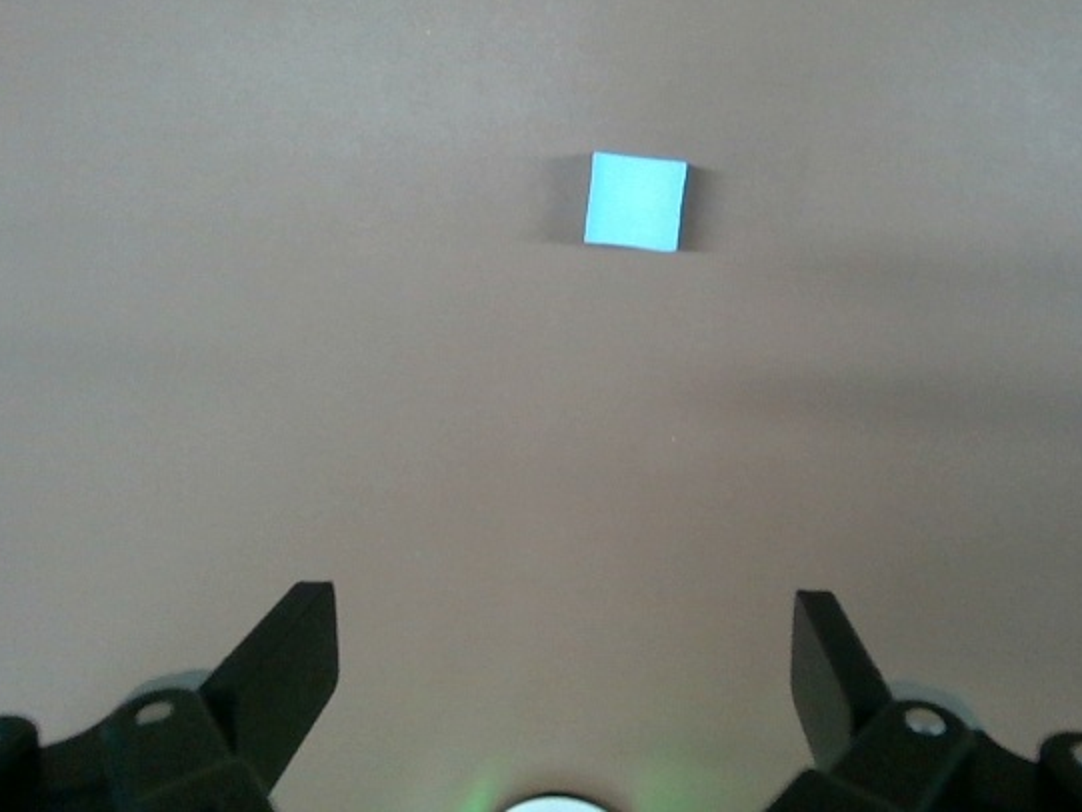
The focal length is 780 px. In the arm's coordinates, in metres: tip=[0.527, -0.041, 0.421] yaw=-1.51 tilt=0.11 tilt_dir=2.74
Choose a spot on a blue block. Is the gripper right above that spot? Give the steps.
Blue block: pixel (637, 193)
Where the gripper would land: (629, 317)
Gap right in the picture ~ 0.009 m
Gap up in the picture ~ 0.091 m
Picture right, in the arm's axes = (cos(yaw), sin(yaw)) = (cos(-1.51), sin(-1.51)) = (0.061, -0.998)
Picture up, in the arm's axes = (-sin(yaw), cos(yaw)) = (0.998, 0.061)
Move = gap right * picture right + gap up * picture up = 0.009 * (0.061, -0.998) + 0.091 * (0.998, 0.061) = (0.091, -0.003) m
Goal = tip + move = (0.527, -0.041) + (0.091, -0.003) = (0.618, -0.044) m
Length of the move = sqrt(0.091**2 + (-0.003)**2) = 0.091 m
Lined up (within 0.02 m)? 0.091 >= 0.02, so no
